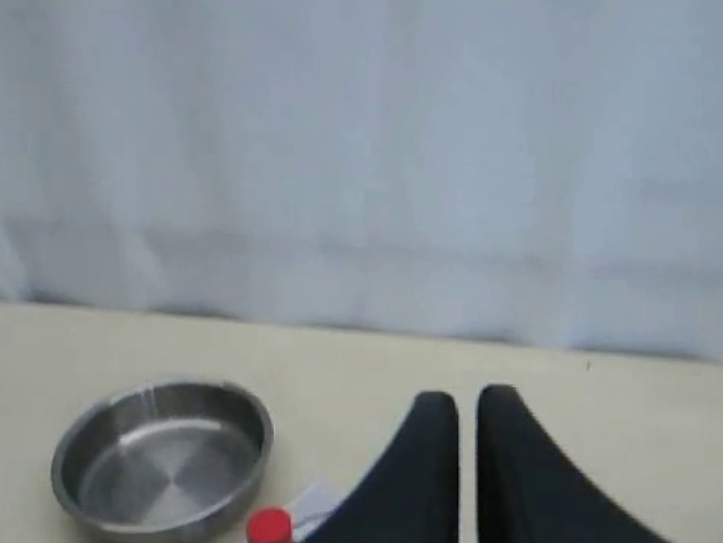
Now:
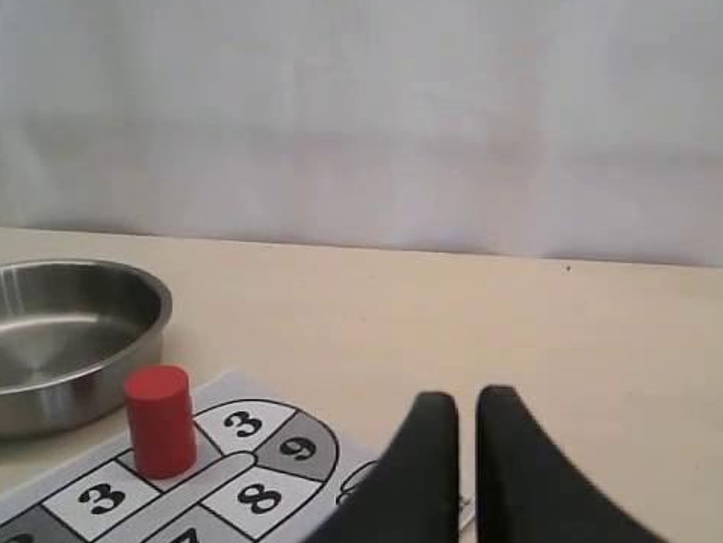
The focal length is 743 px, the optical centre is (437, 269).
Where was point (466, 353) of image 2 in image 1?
hidden
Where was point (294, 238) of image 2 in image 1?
[360, 325]
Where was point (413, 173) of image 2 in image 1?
[462, 281]
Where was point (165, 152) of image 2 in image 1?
[257, 260]
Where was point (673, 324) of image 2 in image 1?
[674, 432]
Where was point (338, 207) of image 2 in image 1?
[397, 305]
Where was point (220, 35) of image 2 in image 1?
[304, 178]
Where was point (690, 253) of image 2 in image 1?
[699, 350]
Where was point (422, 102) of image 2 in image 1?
[471, 230]
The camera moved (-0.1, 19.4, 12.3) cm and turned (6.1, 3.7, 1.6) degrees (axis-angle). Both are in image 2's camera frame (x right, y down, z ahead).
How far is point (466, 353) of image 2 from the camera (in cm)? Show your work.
In image 1: hidden, so can't triangulate
Estimated depth ~ 56.7 cm
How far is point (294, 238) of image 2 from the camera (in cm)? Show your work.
In image 1: (360, 325)
Lens distortion: small
Corrected for the turn = (360, 325) rotated by (-6.1, -3.7, -1.6) degrees = (312, 409)
Shift in y = 409 - 238 = 171 px
Pixels from centre = 409 - 269 = 140 px
Depth = (focal length * move down - pixels from centre * move ahead) / shift = (743 * 19.4 - 140 * 12.3) / 171 = (14414.2 - 1722) / 171 = 12692.2 / 171 = 74.2 cm
